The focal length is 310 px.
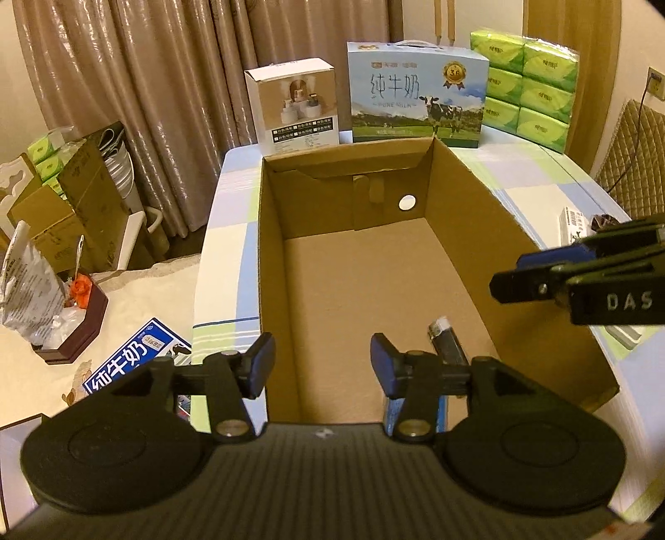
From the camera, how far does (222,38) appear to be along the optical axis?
1006mm

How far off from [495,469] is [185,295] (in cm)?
77.0

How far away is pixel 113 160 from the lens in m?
1.035

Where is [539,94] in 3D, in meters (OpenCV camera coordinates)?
(0.492, -0.387, 0.500)

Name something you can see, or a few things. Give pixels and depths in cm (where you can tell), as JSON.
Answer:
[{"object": "flat blue pack", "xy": [137, 359]}, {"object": "lighter", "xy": [447, 339], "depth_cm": 29.3}, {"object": "milk carton", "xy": [417, 101], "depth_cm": 51.8}, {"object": "cardboard box", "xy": [266, 258]}, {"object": "green tissue packs", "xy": [528, 87], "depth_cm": 50.9}]

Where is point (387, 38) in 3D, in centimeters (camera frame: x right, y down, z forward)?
(29.7, -104.9, 114.3)

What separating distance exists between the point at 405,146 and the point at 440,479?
355 millimetres

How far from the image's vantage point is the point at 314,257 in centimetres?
39.8

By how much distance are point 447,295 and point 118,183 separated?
4.394 ft

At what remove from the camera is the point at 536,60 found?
445 mm

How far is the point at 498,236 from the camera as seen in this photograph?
0.843 feet

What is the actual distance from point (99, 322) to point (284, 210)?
26.87 inches

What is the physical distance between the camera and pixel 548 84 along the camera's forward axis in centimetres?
46.6

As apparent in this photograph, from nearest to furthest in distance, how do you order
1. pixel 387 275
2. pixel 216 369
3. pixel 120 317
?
pixel 216 369, pixel 387 275, pixel 120 317

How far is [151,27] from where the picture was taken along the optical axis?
896mm

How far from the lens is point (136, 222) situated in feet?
3.642

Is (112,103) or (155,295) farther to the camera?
(112,103)
